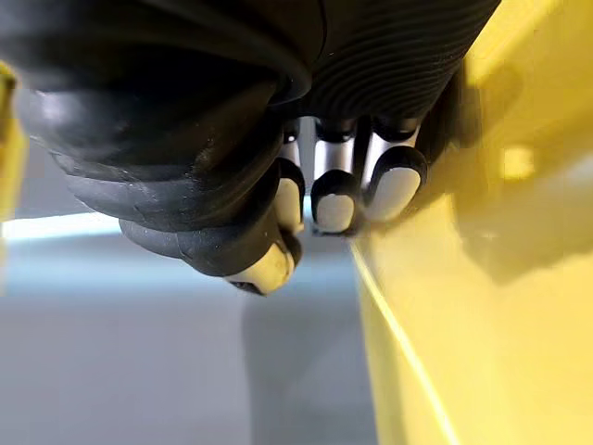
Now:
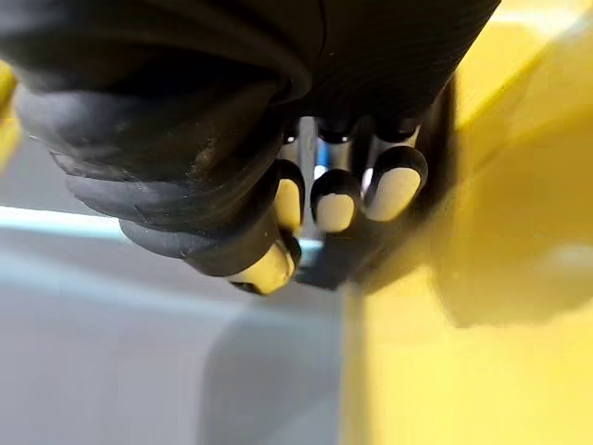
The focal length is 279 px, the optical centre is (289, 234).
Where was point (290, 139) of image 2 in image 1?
on the gripper
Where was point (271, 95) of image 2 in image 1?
on the gripper
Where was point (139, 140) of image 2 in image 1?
on the gripper
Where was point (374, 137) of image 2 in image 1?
on the gripper
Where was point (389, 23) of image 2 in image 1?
on the gripper
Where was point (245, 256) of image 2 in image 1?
on the gripper
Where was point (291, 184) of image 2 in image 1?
on the gripper
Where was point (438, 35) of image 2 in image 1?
on the gripper
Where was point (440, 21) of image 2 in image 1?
on the gripper
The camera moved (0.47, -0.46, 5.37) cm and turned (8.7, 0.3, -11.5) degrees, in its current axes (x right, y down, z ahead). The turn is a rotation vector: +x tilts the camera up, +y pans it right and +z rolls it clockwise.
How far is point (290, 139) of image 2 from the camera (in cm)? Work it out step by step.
Match in image 1: it moves with the camera, so can't triangulate
Depth by eye: about 11.2 cm
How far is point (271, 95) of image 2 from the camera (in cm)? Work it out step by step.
Match in image 1: it moves with the camera, so can't triangulate
Depth by eye: about 6.0 cm
